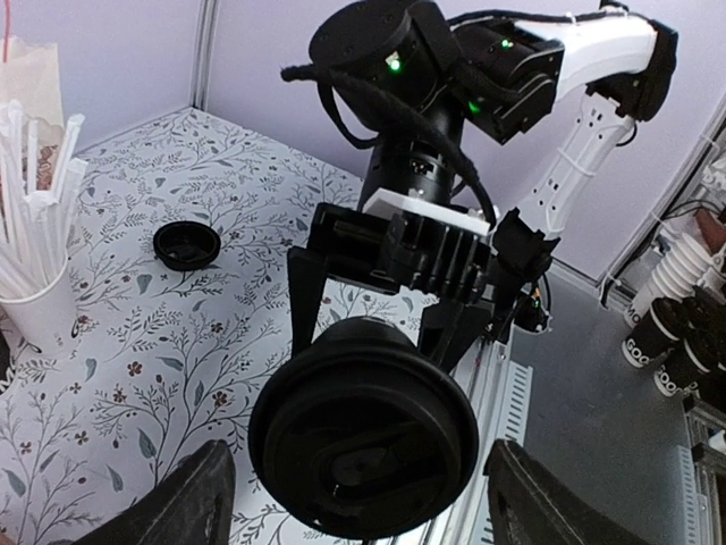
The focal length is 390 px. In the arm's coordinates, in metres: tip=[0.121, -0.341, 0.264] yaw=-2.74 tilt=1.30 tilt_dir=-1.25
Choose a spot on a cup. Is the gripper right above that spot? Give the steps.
Cup: at (43, 317)
Where the gripper would land: (324, 500)
Error right in the image ≈ -0.241 m
Error up in the image ≈ 0.132 m
Image right, in the arm's axes = (cos(yaw), sin(yaw)) = (cos(-2.74), sin(-2.74)) = (-0.920, -0.391)
Image up, in the arm's axes = (-sin(yaw), cos(yaw)) = (0.391, -0.920)
Move = error right * image right + error up * image up = -0.241 * (-0.920, -0.391) + 0.132 * (0.391, -0.920) = (0.273, -0.027) m
Target = tip + move = (0.121, -0.341) + (0.273, -0.027) = (0.394, -0.368) m
Length of the move = sqrt(0.273^2 + (-0.027)^2) = 0.274 m
Lined up (within 0.02 m)? 0.274 >= 0.02, so no
